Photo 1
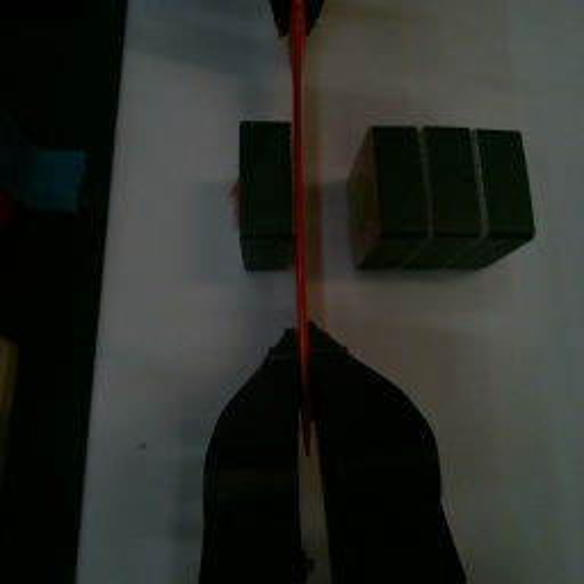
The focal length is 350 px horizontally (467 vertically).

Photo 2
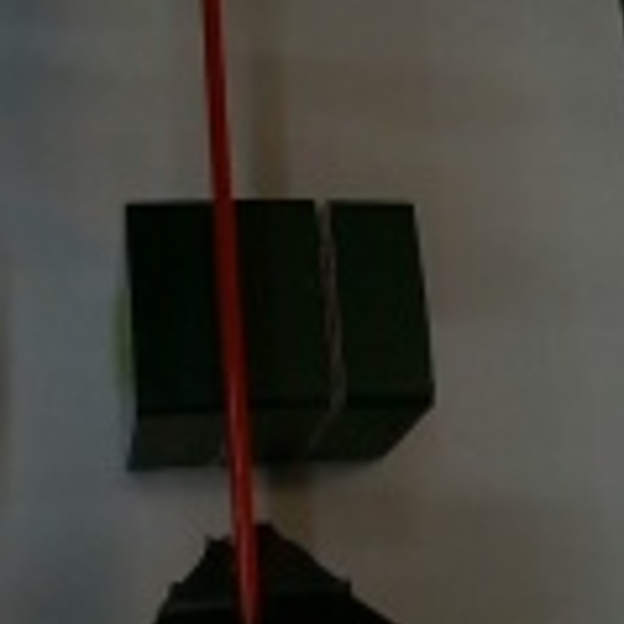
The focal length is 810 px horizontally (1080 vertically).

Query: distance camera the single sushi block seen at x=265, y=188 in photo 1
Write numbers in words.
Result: Five inches.
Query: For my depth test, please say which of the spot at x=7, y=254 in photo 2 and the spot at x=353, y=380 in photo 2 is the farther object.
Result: The spot at x=7, y=254 in photo 2.
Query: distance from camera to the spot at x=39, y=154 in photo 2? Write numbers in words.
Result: Eight inches.
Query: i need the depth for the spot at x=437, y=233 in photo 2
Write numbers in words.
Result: Nine inches.
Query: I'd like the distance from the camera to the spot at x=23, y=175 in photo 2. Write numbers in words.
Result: Eight inches.
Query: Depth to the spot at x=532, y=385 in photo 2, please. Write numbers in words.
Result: Eight inches.
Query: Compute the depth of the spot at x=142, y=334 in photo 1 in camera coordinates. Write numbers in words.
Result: Six inches.
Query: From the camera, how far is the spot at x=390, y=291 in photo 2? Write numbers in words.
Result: Six inches.
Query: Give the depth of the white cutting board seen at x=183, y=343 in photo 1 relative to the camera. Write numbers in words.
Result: Six inches.
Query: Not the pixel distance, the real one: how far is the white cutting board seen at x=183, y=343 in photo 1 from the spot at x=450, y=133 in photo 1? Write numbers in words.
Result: Five inches.
